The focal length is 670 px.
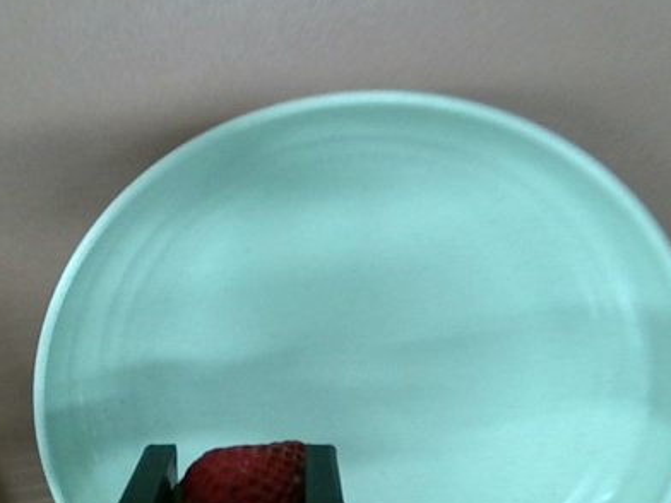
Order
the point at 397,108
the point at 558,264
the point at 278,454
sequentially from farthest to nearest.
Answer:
the point at 558,264, the point at 397,108, the point at 278,454

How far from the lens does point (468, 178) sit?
0.638ft

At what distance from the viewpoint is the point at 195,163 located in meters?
0.178

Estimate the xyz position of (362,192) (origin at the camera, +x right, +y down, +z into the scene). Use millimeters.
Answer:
(8, -17, 197)

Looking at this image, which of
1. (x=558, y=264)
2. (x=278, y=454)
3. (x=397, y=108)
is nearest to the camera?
(x=278, y=454)

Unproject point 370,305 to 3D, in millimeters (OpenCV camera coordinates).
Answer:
(11, 17, 209)

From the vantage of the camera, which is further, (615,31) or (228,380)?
(228,380)

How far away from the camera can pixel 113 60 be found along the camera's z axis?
7.33 inches

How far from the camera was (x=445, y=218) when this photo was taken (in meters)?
0.201

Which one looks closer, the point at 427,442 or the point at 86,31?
the point at 86,31

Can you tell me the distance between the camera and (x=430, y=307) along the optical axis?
0.691 feet

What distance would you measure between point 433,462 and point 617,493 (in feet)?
0.188

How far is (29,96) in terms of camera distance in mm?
188

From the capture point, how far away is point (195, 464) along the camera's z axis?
0.491 ft

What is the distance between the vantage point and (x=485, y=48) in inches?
7.57

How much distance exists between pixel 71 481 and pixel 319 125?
0.439ft

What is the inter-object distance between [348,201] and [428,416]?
0.078 m

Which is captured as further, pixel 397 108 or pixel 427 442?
pixel 427 442

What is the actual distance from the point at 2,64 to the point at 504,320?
0.558ft

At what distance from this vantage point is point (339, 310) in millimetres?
209

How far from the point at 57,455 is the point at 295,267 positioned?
93mm

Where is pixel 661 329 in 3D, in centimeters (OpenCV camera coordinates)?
(9.4, 2.2, 20.0)

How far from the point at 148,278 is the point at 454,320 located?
0.315ft
